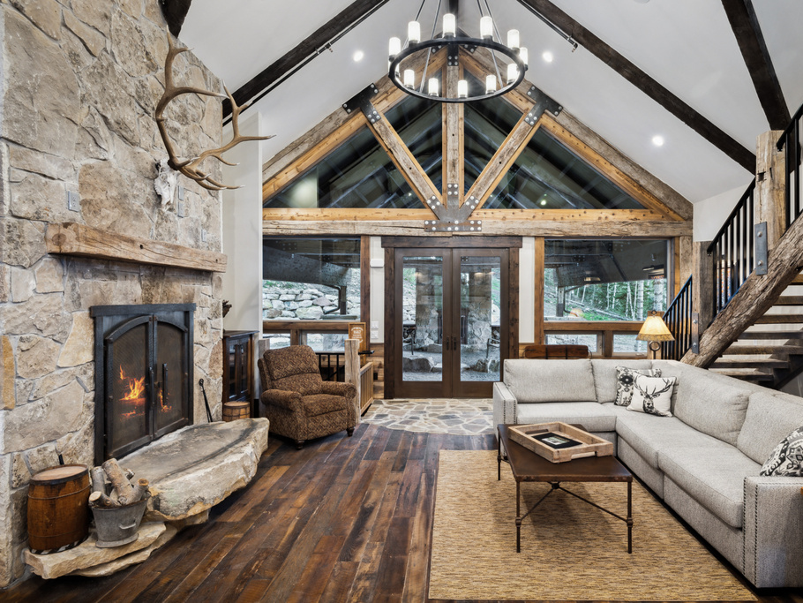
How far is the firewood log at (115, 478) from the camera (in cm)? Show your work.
Edge pixels: (107, 460), (126, 503)
Physical span ≈ 25.4 cm
Span in the image = sqrt((126 - 107)^2 + (503 - 460)^2) = 47 px
Focal length ≈ 450 px
Distance from the camera = focal length * physical span / span in the image = 450 * 25.4 / 47 = 243.2 cm
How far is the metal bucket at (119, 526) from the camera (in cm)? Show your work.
Edge pixels: (91, 510), (147, 502)
Physical span ≈ 29.6 cm
Span in the image = sqrt((147 - 91)^2 + (510 - 502)^2) = 57 px
Distance from the camera = focal length * physical span / span in the image = 450 * 29.6 / 57 = 233.7 cm
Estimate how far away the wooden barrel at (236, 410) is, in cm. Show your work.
Edge pixels: (222, 411), (249, 411)
Physical span ≈ 25.2 cm
Span in the image = 249 - 222 = 27 px
Distance from the camera = focal length * physical span / span in the image = 450 * 25.2 / 27 = 420.0 cm
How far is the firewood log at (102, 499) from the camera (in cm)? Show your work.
Edge pixels: (88, 502), (119, 505)
Physical span ≈ 16.3 cm
Span in the image = sqrt((119 - 88)^2 + (505 - 502)^2) = 31 px
Distance from the camera = focal length * physical span / span in the image = 450 * 16.3 / 31 = 236.6 cm
